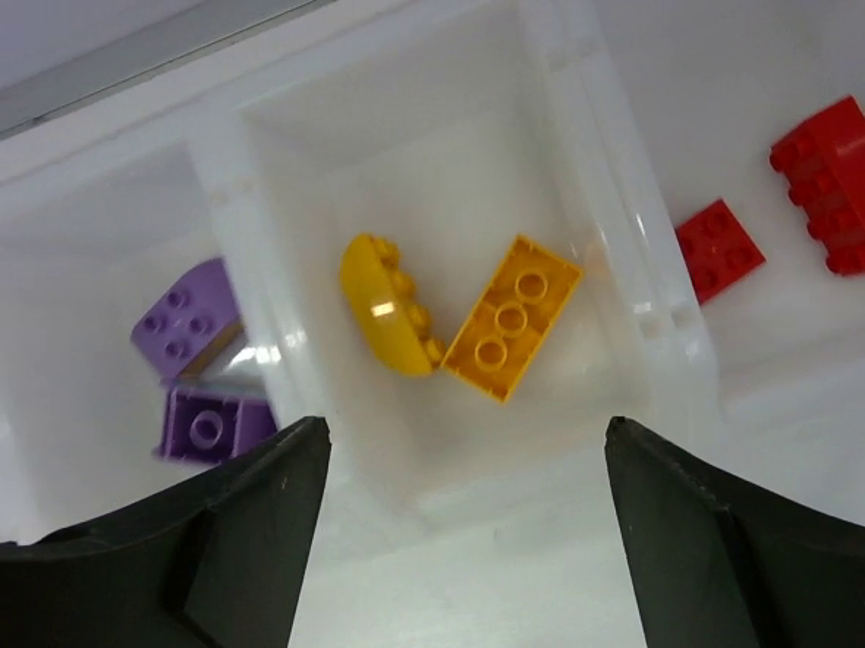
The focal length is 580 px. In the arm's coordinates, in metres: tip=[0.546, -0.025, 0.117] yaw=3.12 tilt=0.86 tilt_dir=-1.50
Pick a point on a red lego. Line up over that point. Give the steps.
Red lego: at (836, 164)
Going straight down, the gripper lands at: (493, 401)
Gap right in the image ≈ 0.129 m
Gap up in the image ≈ 0.088 m
Image right, in the arm's axes = (cos(yaw), sin(yaw)) = (cos(3.12), sin(3.12)) = (-1.000, 0.022)
Image up, in the arm's axes = (-sin(yaw), cos(yaw)) = (-0.022, -1.000)
Move = gap right × image right + gap up × image up = 0.129 × (-1.000, 0.022) + 0.088 × (-0.022, -1.000) = (-0.131, -0.085) m
New position = tip + move = (0.546, -0.025) + (-0.131, -0.085) = (0.415, -0.110) m
Distance to move = √((-0.131)² + (-0.085)²) = 0.156 m
Already lined up (within 0.02 m)? 0.156 ≥ 0.02, so no
